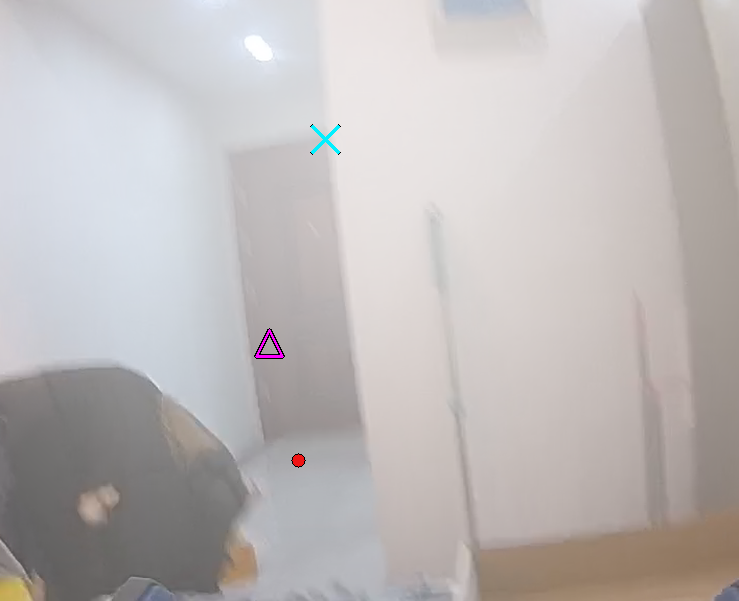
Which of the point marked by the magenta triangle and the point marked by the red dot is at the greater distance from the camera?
the point marked by the magenta triangle
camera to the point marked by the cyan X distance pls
4.54m
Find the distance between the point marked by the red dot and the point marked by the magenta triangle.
0.98m
